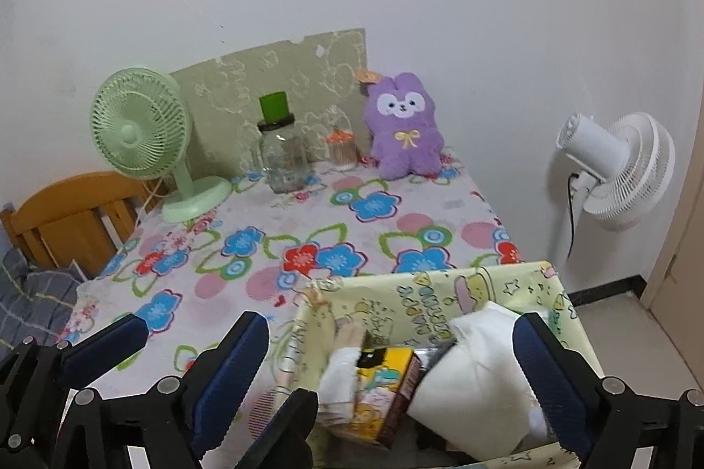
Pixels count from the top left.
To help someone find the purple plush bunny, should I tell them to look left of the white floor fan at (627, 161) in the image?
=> yes
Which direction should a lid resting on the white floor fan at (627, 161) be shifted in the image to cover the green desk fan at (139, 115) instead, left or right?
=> left
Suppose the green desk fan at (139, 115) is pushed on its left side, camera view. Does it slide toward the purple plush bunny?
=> yes
